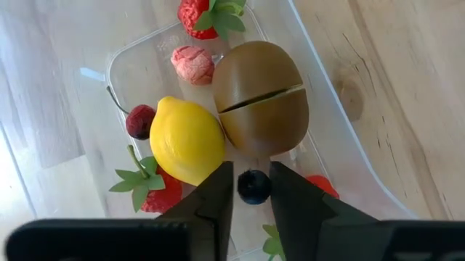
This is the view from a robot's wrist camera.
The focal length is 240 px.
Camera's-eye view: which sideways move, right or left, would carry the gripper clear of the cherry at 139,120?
Right.
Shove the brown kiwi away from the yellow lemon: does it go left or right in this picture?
Right.
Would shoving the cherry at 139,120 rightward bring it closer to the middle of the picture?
Yes.
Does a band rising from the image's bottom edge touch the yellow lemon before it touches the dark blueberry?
No.
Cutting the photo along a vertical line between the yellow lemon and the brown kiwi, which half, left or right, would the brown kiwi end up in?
Right.
